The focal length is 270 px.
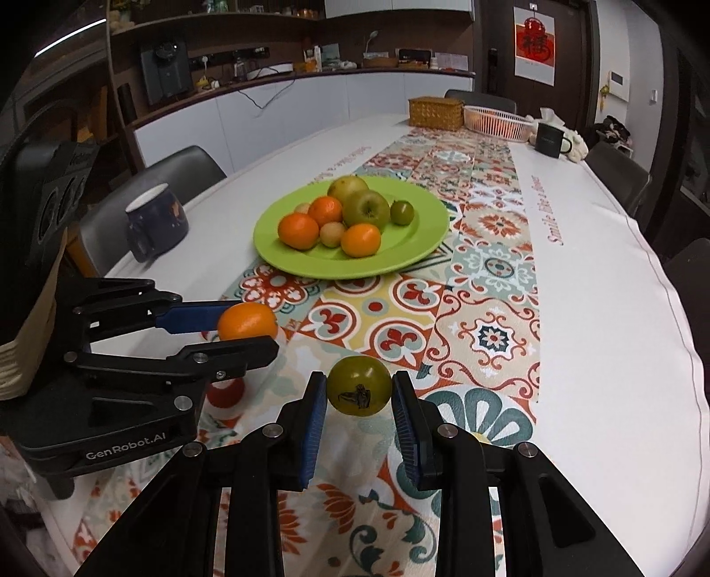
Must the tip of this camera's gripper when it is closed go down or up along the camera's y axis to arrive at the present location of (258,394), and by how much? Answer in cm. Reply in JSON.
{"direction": "down", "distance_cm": 2.6}

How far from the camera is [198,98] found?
70.0 centimetres

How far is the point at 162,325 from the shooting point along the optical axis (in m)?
0.126

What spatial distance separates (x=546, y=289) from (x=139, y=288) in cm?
33.4

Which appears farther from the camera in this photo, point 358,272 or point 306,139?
point 306,139

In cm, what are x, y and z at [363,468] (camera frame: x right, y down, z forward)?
(0.2, 9.6, 14.2)

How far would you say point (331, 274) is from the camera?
0.226m

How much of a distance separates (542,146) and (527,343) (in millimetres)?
751

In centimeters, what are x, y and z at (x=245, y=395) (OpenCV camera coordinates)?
(-8.2, 6.4, 17.8)

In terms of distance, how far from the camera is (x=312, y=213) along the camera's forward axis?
0.902 feet

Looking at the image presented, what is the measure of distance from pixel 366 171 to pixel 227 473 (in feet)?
1.577

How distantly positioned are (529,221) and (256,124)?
1257mm

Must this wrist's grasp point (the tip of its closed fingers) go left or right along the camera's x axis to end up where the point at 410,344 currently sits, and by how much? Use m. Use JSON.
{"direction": "right", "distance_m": 0.036}

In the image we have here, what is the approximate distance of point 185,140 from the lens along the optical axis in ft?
2.472

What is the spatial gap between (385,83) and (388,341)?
1998 mm

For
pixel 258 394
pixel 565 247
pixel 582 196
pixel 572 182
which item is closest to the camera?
pixel 258 394

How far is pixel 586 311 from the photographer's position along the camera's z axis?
202 millimetres

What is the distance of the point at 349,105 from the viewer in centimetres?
161.8

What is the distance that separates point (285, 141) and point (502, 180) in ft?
4.060

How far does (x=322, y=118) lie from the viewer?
1.416 m

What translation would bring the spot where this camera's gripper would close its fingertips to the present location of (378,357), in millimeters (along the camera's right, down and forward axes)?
(12, 0, 64)

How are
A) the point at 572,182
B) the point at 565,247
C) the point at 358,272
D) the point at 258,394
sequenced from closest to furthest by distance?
the point at 258,394 → the point at 358,272 → the point at 565,247 → the point at 572,182

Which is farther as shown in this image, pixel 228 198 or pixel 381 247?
pixel 228 198

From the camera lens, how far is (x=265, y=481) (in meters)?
0.055

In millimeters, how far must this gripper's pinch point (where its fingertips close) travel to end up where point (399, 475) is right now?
66

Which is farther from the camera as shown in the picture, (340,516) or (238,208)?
(238,208)

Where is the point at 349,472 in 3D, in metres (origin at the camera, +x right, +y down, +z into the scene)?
(-0.006, 0.098, 0.140)
